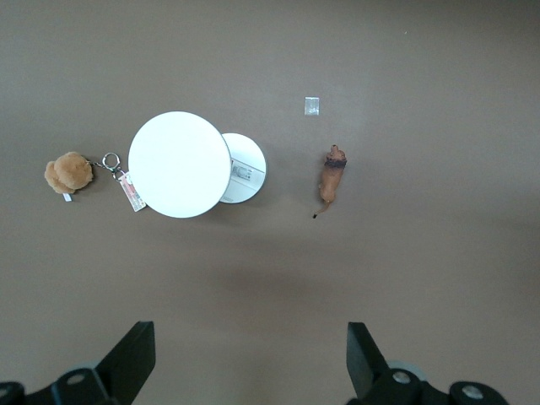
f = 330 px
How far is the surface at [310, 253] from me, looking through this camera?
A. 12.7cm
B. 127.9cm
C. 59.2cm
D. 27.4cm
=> C
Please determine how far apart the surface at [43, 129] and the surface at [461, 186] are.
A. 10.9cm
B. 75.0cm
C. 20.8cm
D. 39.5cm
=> B
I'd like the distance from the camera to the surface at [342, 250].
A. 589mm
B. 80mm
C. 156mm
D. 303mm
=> A
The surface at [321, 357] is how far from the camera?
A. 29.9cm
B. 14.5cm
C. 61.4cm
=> C
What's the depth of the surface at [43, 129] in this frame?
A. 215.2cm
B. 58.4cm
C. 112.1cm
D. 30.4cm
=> B
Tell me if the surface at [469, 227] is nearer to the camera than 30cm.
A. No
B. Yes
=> A
